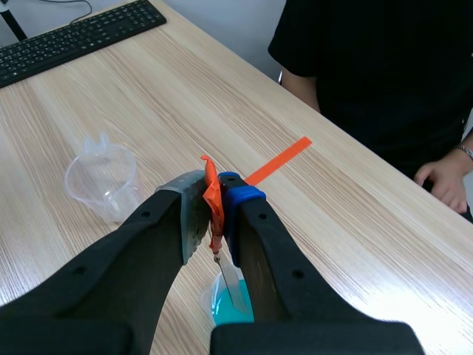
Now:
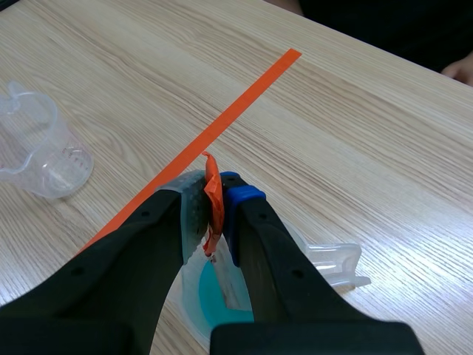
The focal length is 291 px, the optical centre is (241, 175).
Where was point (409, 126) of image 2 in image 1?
[380, 215]
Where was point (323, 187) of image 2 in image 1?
[311, 250]
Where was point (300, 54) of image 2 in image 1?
[311, 142]
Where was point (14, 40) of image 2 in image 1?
[90, 84]
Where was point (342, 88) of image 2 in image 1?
[337, 176]
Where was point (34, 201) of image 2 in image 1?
[94, 220]
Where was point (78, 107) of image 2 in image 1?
[135, 150]
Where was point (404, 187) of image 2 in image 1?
[369, 260]
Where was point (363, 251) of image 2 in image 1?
hidden
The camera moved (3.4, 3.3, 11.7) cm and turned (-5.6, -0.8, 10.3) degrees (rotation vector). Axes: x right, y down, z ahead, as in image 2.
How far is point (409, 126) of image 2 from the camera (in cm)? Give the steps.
Same point in image 1: (380, 215)
Lens distortion: small
Without the rotation = (380, 215) rotated by (5.6, 0.8, -10.3) degrees = (387, 161)
Parallax in y = 161 − 126 = 35 px
Pixels from centre = 161 − 175 = -14 px
Depth = (focal length × move down − pixels from centre × move ahead) / parallax = (291 × 3.3 − (-14) × 11.7) / 35 = (960.3 − (-163.8)) / 35 = 1124.1 / 35 = 32.1 cm
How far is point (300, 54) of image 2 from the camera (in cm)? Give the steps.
Same point in image 1: (311, 142)
Lens distortion: small
Without the rotation = (311, 142) rotated by (5.6, 0.8, -10.3) degrees = (307, 100)
Parallax in y = 100 − 54 = 46 px
Pixels from centre = 100 − 175 = -75 px
Depth = (focal length × move down − pixels from centre × move ahead) / parallax = (291 × 3.3 − (-75) × 11.7) / 46 = (960.3 − (-877.5)) / 46 = 1837.8 / 46 = 40.0 cm
